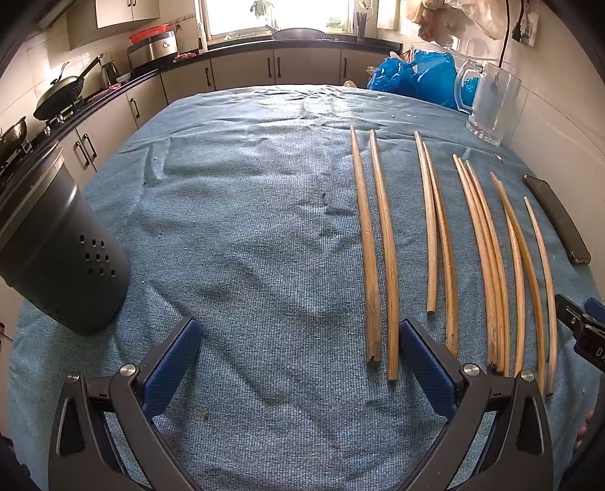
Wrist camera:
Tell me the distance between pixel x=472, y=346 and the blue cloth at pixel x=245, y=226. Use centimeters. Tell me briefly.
It's about 17 cm.
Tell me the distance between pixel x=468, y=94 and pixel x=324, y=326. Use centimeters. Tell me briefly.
It's about 74 cm.
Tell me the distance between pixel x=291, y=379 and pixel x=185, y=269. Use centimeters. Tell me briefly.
It's about 9 cm.
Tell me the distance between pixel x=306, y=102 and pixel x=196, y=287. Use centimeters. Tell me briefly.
It's about 32 cm.
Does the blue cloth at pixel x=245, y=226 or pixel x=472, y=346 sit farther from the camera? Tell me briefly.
The blue cloth at pixel x=245, y=226 is further.
